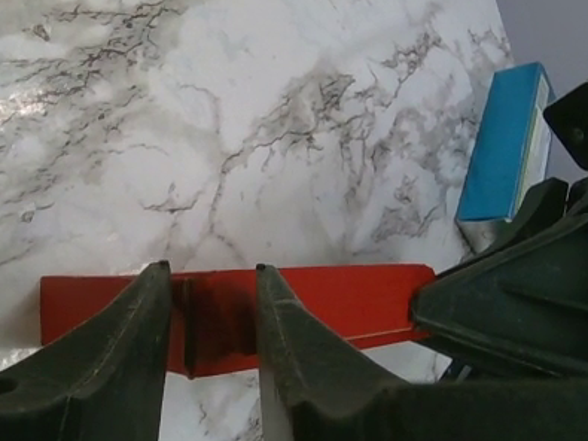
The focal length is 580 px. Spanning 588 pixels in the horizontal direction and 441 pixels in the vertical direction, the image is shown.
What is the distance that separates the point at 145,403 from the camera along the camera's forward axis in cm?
10.5

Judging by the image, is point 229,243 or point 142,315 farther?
point 229,243

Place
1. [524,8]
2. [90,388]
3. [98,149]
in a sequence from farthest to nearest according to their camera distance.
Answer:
1. [524,8]
2. [98,149]
3. [90,388]

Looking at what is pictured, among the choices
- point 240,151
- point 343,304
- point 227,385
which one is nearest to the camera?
point 343,304

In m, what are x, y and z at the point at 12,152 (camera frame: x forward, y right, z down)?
(0.194, -0.098, -0.024)

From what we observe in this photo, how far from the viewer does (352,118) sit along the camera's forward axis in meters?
0.360

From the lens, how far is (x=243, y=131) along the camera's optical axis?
285 millimetres

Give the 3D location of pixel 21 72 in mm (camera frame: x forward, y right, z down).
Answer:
(199, -98, -53)

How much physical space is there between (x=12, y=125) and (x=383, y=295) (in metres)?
0.145

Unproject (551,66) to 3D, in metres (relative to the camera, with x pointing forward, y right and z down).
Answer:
(0.615, 0.261, -0.158)

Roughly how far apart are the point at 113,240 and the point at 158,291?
0.352ft

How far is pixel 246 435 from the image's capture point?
0.264 meters

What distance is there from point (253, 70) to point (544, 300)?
170 millimetres

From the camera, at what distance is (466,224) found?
1.475 feet

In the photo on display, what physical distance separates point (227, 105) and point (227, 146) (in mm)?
21

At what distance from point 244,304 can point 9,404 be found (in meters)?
0.104

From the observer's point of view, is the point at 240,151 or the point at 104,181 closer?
the point at 104,181

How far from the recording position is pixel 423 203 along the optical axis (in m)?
0.416

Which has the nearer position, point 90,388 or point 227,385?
point 90,388

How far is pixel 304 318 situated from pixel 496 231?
1.230 ft

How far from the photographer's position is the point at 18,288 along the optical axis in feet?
0.626

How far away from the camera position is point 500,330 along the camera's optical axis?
22.7 cm

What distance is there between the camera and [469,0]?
0.528 metres
